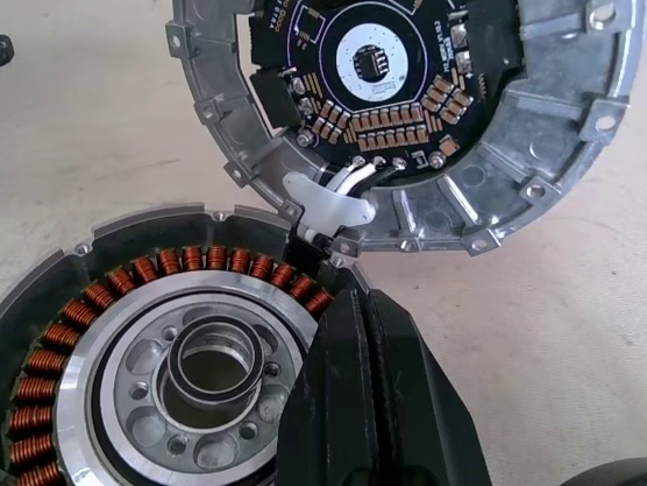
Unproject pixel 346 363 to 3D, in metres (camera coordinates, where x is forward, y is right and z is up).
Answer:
(0.072, 0.004, -0.019)

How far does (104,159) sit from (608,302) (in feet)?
0.597

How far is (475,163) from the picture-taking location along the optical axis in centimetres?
9.4

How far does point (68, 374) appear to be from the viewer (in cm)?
9.2

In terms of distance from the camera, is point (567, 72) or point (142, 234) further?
point (142, 234)

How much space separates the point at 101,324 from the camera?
0.323 feet

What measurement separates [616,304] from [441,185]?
9.0 cm

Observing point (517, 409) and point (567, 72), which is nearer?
point (567, 72)

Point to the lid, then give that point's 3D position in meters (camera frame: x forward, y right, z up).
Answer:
(411, 89), at (0.093, 0.018, 0.031)

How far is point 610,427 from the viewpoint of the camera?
0.123 meters

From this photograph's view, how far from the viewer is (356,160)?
0.102m

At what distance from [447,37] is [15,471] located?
117 mm

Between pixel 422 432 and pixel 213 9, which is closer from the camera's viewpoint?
pixel 422 432

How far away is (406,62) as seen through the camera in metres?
0.091

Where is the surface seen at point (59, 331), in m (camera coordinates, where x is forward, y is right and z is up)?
(0.099, -0.058, -0.019)

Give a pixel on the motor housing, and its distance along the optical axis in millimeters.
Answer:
[121,367], 94 millimeters

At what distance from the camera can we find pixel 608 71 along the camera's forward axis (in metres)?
0.077

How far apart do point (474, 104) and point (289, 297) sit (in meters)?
0.055

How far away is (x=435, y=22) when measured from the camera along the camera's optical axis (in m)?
0.086
